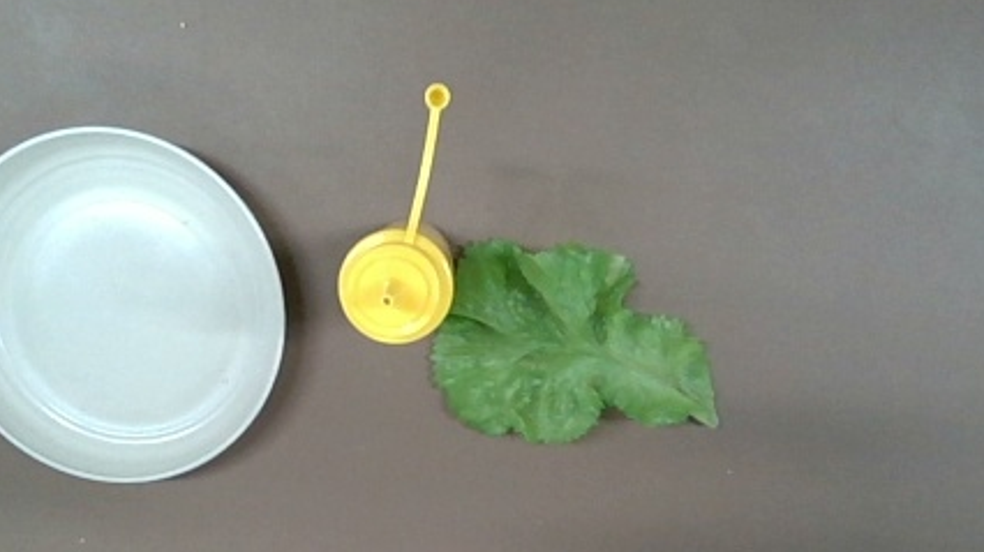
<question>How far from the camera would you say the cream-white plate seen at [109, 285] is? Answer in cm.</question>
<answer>Somewhere near 51.2 cm.</answer>
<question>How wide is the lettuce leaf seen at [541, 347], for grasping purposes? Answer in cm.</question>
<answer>Around 10.5 cm, I'd say.</answer>
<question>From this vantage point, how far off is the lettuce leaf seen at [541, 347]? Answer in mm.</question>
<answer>Roughly 503 mm from the viewpoint.</answer>
